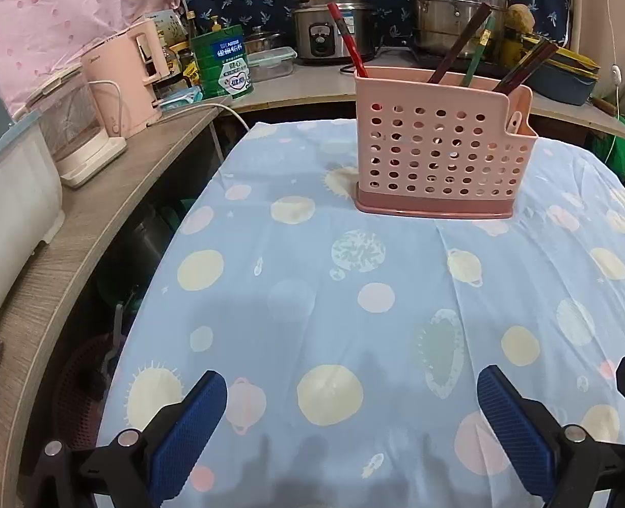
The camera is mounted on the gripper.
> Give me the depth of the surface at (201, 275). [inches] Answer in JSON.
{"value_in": 11.6}
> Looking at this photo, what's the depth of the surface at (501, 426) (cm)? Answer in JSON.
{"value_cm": 7.7}
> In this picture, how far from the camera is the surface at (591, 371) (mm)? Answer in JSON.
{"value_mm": 166}
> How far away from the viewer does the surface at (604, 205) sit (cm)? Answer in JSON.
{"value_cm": 29.9}
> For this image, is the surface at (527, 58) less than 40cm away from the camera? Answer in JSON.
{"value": true}
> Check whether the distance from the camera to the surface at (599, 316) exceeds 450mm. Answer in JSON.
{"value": false}
